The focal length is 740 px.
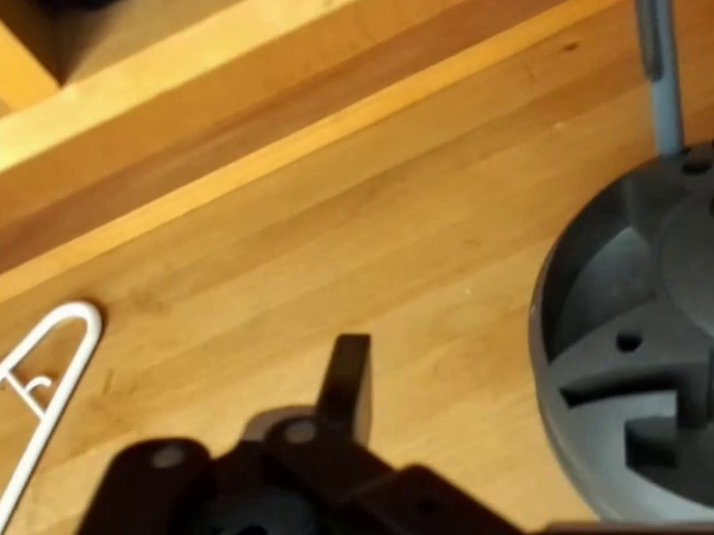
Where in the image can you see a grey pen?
[663,77]

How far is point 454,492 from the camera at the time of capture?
9.3cm

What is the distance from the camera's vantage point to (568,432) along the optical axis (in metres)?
0.241

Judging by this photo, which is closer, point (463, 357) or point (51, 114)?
point (51, 114)

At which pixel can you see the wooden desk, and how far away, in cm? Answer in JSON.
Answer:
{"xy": [382, 245], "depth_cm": 38.8}

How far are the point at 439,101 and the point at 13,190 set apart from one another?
0.839ft

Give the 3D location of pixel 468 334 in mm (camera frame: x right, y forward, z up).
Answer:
(53, 341, -31)

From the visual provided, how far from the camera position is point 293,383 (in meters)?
0.361

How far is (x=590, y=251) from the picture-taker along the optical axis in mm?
290

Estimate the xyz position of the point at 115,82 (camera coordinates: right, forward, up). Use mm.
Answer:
(-83, 267, 64)

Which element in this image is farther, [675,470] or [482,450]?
[482,450]

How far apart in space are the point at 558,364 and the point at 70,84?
0.192 meters

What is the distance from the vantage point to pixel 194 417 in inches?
14.58

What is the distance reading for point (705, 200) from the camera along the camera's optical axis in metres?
0.235

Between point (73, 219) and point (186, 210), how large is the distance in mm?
66

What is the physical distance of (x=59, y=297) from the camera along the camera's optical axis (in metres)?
0.449

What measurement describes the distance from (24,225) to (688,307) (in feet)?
1.287

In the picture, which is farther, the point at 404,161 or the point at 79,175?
the point at 79,175

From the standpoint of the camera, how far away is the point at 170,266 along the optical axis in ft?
1.420

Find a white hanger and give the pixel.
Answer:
[16, 487]
